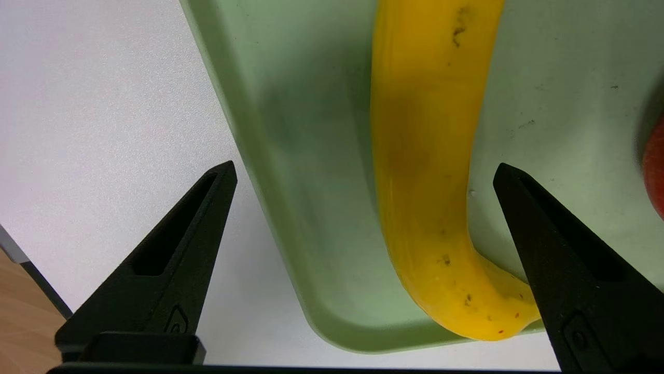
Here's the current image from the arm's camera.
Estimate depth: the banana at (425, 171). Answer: 10.7 cm
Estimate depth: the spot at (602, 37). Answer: 12.0 cm
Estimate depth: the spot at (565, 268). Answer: 7.8 cm
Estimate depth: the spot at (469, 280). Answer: 12.8 cm
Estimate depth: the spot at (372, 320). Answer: 18.4 cm
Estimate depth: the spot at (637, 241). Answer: 15.7 cm
